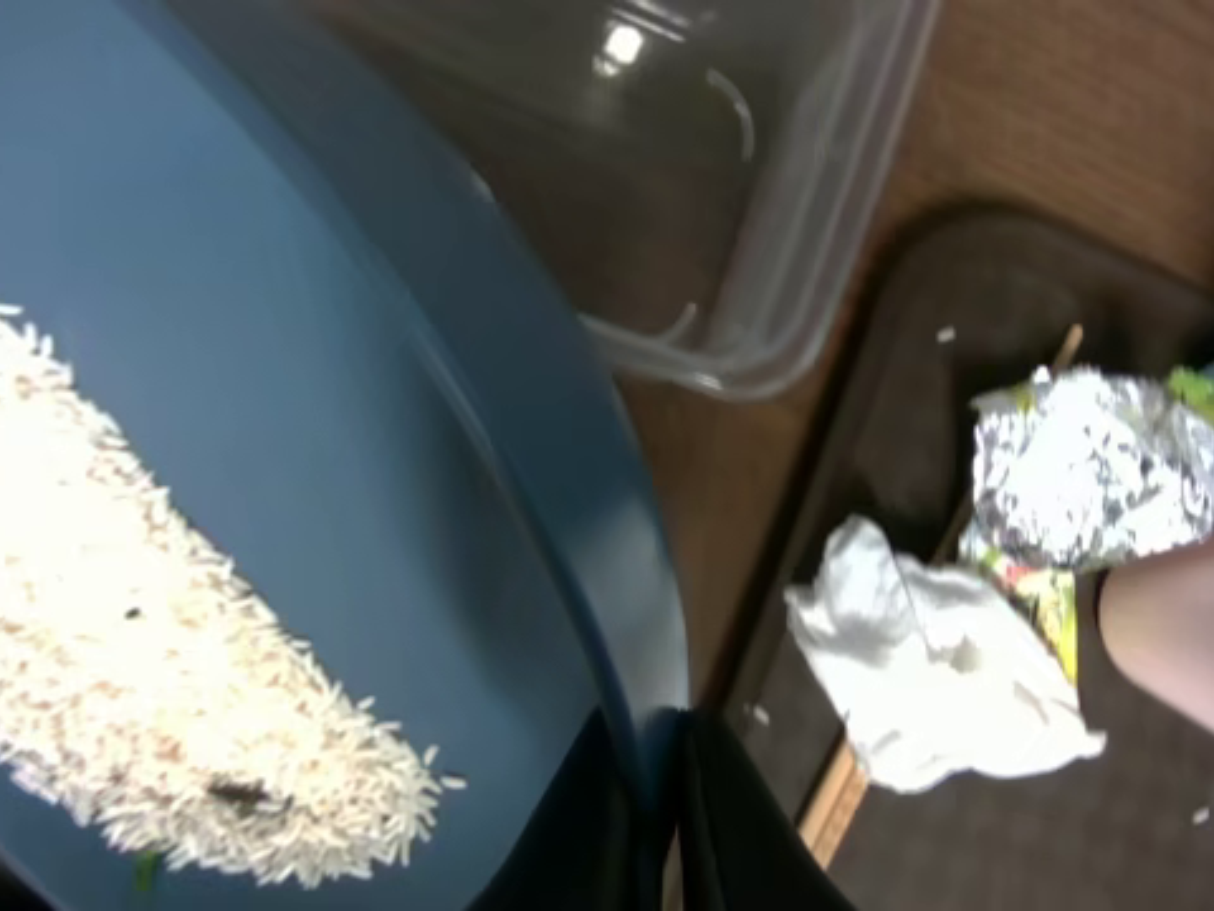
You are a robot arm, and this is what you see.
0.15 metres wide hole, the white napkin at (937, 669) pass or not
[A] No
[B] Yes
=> [B]
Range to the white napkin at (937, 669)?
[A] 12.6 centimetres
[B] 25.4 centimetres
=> [B]
